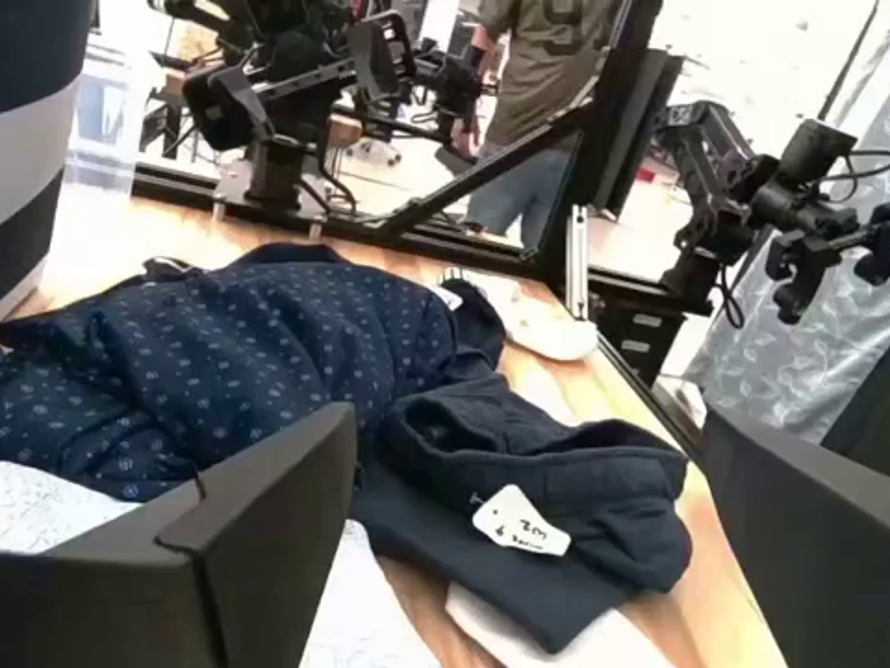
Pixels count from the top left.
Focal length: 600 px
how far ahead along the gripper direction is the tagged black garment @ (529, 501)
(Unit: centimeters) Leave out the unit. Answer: 19.7
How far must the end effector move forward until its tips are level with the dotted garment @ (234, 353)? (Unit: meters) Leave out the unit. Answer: 0.199
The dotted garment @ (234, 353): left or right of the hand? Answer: left
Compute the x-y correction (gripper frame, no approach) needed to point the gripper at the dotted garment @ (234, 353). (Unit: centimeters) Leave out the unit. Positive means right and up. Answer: -13.9, -5.9
